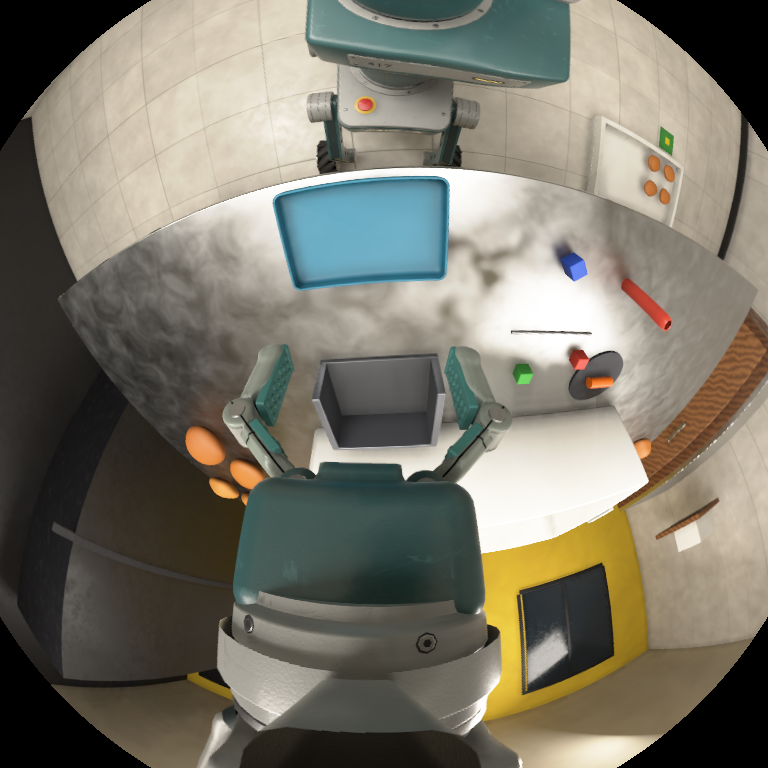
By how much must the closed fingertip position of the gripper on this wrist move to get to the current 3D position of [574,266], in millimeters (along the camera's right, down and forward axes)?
(243, -133, 136)

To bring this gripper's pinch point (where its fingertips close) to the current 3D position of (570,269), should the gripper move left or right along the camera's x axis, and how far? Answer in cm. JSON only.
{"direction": "right", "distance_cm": 23.9}

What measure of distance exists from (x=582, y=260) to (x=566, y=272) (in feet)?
0.105

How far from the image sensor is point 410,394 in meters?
0.458

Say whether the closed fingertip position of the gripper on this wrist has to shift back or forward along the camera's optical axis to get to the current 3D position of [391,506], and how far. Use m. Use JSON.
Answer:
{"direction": "back", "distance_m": 0.064}

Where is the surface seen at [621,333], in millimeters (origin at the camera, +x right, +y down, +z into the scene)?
(433, -92, 354)

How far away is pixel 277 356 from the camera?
4.17 inches

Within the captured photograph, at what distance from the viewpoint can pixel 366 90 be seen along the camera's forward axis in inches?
13.22

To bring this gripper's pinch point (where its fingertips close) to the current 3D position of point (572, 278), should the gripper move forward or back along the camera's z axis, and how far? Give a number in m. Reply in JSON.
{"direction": "forward", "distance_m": 0.150}

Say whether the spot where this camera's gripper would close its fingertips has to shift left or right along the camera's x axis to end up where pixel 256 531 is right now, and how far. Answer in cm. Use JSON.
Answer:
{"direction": "left", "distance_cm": 2.1}

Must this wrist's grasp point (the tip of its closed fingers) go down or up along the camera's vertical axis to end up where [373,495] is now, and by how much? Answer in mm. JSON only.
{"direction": "down", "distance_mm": 37}

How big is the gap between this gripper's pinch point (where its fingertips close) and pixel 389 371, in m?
0.299

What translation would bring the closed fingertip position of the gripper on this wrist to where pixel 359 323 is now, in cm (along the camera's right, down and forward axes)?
(-2.6, -7.0, 24.1)

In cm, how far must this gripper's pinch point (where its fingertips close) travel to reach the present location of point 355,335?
26.4

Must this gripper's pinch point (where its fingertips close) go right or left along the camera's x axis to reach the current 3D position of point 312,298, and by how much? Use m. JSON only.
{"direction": "left", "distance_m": 0.085}

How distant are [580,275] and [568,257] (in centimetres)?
2.8

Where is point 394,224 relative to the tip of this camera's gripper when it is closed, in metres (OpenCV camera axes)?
(0.018, -0.160, 0.139)

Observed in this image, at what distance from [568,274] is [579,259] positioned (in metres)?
0.028

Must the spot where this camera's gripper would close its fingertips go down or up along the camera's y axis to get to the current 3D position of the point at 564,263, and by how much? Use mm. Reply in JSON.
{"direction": "up", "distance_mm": 141}

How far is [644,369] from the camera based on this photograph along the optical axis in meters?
0.419
